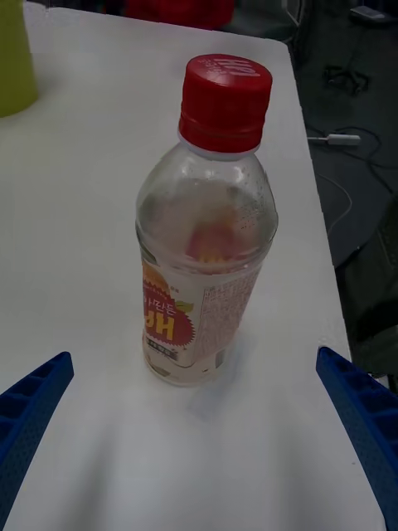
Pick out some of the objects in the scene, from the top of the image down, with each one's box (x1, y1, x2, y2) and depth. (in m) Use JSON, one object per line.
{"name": "plastic bottle", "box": [136, 55, 278, 385], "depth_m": 0.131}
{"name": "white power strip", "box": [308, 134, 361, 146], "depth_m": 2.079}

